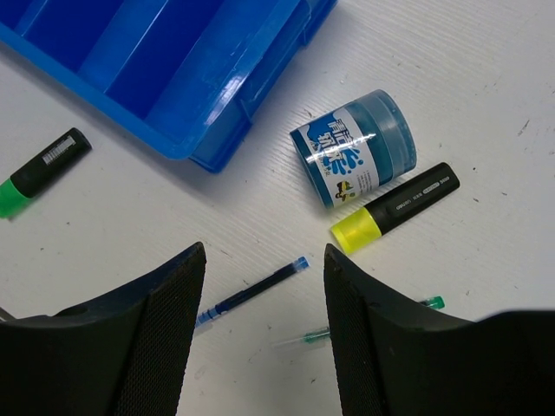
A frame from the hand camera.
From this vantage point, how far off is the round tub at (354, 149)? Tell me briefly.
Roughly 220 millimetres from the viewpoint.
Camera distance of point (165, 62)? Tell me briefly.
279 millimetres, roughly.
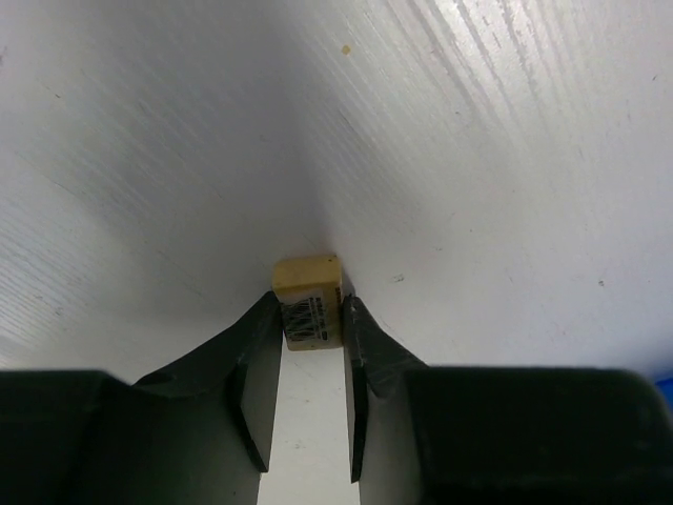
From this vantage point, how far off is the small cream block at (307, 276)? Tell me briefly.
Roughly 133 millimetres from the viewpoint.
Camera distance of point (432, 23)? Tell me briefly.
97 millimetres, roughly.
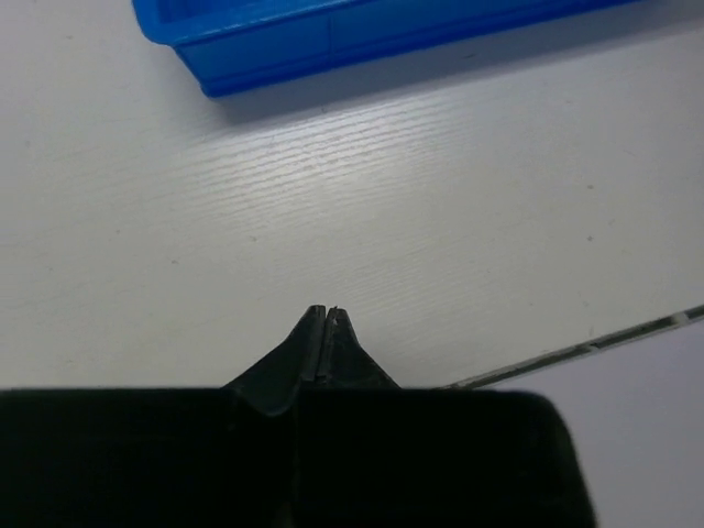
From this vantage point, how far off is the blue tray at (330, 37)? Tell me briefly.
Roughly 243 millimetres from the viewpoint.
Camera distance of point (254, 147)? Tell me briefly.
286 millimetres, roughly.
